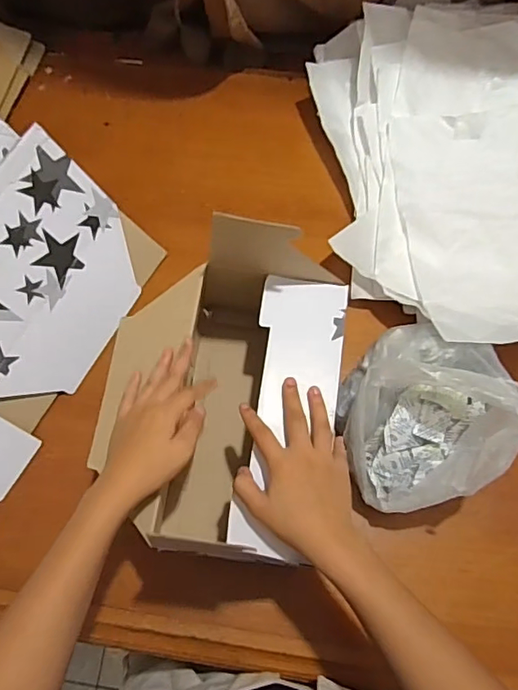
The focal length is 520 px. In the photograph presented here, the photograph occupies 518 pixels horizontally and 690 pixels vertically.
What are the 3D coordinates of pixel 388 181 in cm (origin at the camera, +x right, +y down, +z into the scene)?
(15.8, -19.8, 68.3)

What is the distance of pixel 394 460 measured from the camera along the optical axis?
0.53 metres

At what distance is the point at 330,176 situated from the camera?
2.308 ft

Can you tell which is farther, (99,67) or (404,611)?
(99,67)

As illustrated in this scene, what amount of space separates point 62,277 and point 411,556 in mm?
489

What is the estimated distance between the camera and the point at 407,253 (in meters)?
0.64

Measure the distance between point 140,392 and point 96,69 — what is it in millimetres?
568

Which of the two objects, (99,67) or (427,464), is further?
(99,67)

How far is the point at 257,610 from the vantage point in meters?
0.51

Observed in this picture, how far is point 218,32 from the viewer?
2.484 ft

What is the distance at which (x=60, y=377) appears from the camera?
591mm

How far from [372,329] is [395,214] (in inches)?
5.74

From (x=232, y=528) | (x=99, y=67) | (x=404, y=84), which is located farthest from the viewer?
(x=99, y=67)

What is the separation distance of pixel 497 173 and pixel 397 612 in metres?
0.55

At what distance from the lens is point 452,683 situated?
0.34 meters

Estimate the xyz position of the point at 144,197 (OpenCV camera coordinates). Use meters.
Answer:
(-0.152, -0.191, 0.701)

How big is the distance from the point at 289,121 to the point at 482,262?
0.32 metres

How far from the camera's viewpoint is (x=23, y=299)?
0.56 metres

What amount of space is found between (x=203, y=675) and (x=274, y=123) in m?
0.69

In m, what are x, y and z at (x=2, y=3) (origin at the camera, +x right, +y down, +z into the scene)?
(-0.411, -0.537, 0.866)

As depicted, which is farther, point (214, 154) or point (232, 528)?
point (214, 154)

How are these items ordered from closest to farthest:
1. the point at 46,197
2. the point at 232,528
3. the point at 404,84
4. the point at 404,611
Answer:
1. the point at 404,611
2. the point at 232,528
3. the point at 46,197
4. the point at 404,84

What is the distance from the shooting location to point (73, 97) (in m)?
0.77
